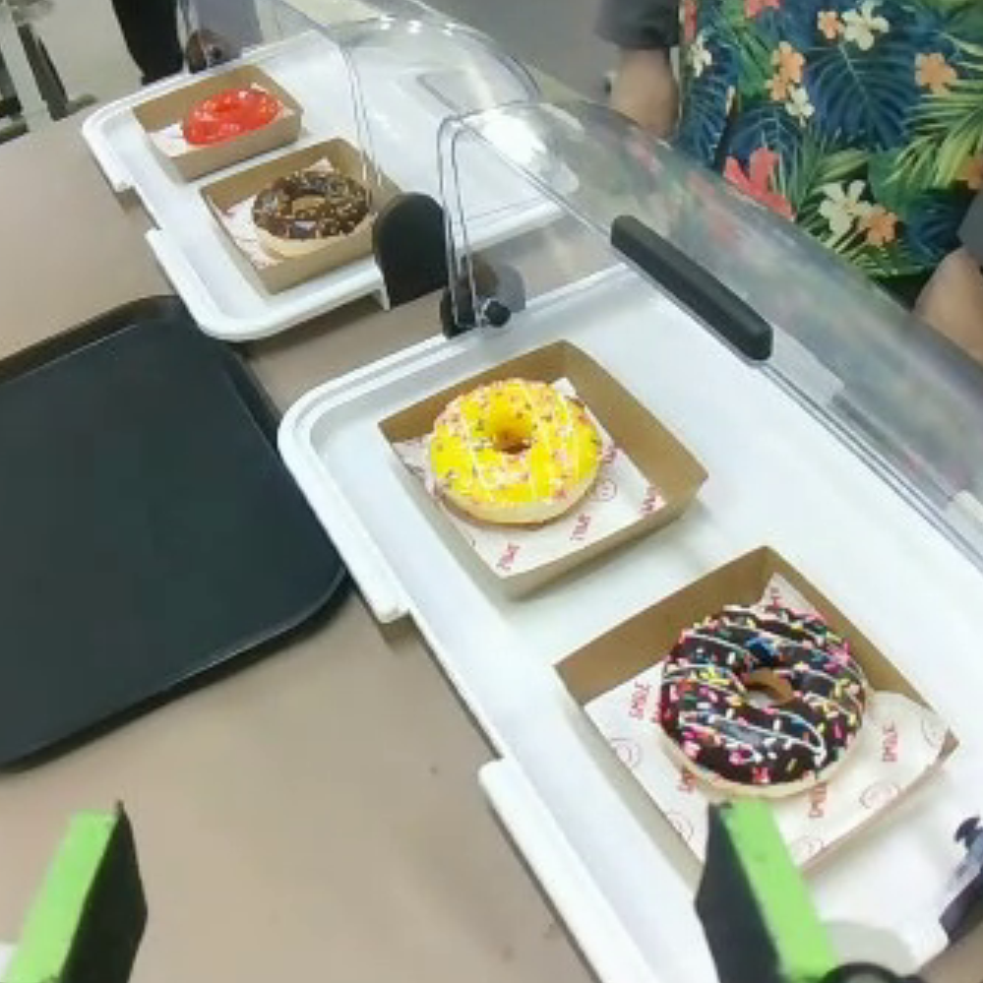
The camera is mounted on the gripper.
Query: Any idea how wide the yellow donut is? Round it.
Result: 0.09 m
